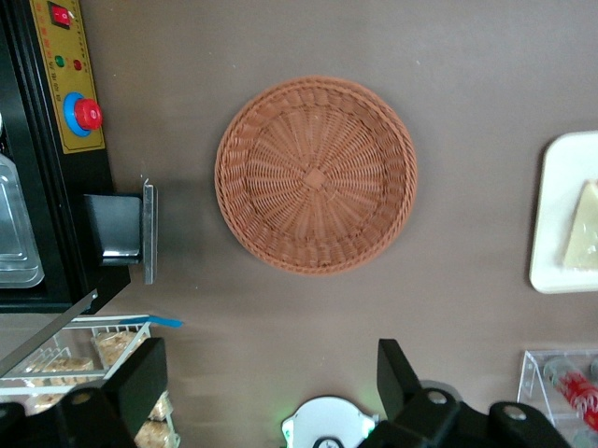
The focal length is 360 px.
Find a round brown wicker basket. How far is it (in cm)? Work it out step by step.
Position in the image: (316, 168)
Opposite edges: (215, 175), (416, 175)
Size in the image = 416 - 215 = 201 px
Real size ≈ 28.8 cm
Distance = focal length · real size / size in the image = 360 · 28.8 / 201 = 51.6 cm
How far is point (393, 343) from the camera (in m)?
0.141
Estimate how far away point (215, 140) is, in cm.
56.6
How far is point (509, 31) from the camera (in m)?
0.498
